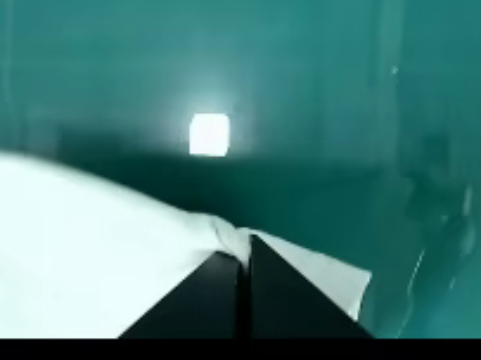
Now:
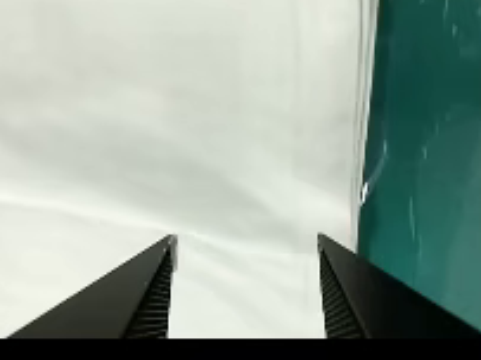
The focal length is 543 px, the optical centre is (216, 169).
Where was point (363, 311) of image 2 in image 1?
on the gripper
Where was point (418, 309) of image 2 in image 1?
on the gripper
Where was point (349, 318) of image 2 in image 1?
on the gripper
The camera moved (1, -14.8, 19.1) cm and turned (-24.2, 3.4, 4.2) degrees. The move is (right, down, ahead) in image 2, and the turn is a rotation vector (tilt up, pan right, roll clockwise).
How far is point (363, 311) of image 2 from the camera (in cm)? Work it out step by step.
Same point in image 1: it moves with the camera, so can't triangulate
Estimated depth: about 12.9 cm
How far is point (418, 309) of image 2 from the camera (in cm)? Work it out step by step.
Same point in image 1: it moves with the camera, so can't triangulate
Estimated depth: about 11.8 cm
